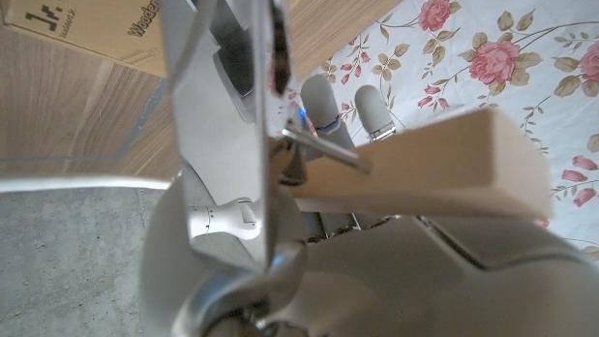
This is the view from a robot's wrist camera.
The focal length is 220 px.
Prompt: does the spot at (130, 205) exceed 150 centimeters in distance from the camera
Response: No.

